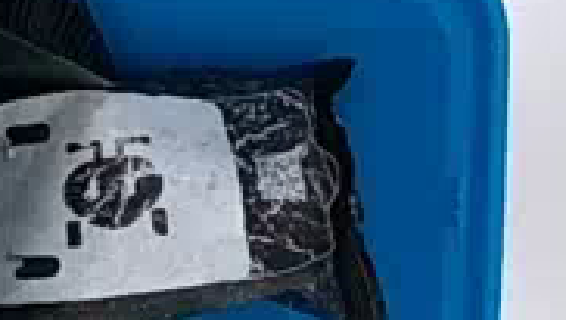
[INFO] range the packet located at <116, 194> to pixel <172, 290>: 0.029 metres.
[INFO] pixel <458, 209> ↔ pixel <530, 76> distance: 0.132 metres.
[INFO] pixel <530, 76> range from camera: 0.294 metres.
